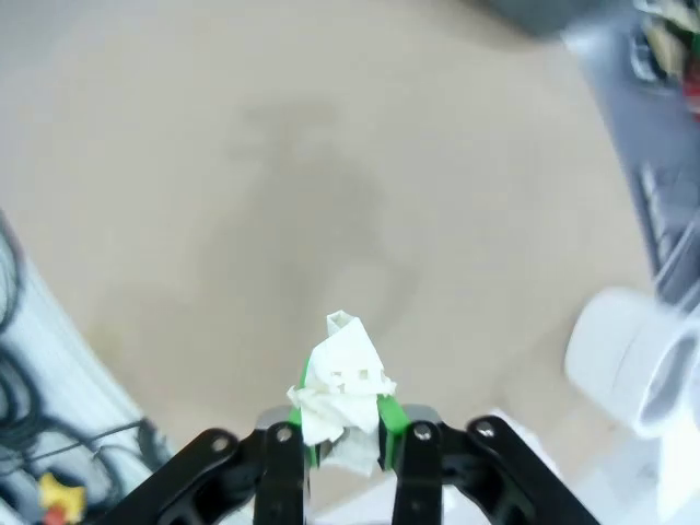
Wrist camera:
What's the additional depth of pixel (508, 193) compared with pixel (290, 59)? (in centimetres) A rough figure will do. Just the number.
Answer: 6
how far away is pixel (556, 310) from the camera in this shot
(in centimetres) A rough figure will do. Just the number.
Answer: 41
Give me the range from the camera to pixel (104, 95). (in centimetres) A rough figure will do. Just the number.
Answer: 28
